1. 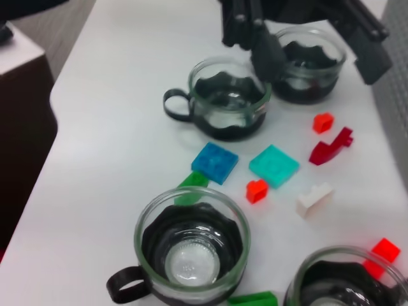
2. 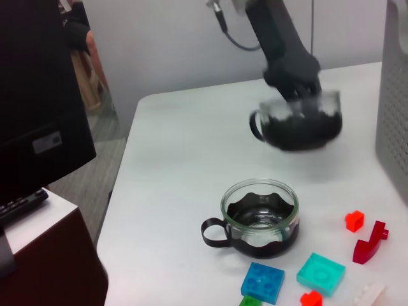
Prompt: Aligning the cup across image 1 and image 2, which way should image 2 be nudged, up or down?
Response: up

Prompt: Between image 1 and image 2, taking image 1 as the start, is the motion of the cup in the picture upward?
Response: no

